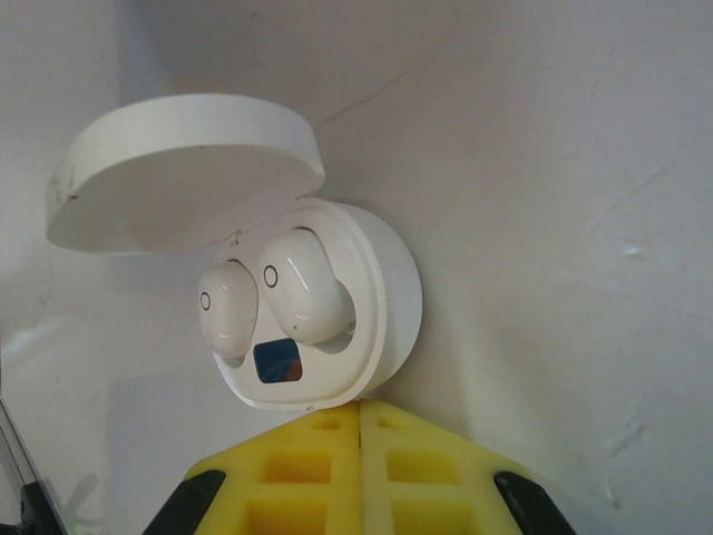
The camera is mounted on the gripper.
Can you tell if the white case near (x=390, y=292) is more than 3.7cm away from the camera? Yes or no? yes
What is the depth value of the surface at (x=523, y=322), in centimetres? 7
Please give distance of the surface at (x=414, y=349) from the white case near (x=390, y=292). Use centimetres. 2
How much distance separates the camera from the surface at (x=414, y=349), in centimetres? 9
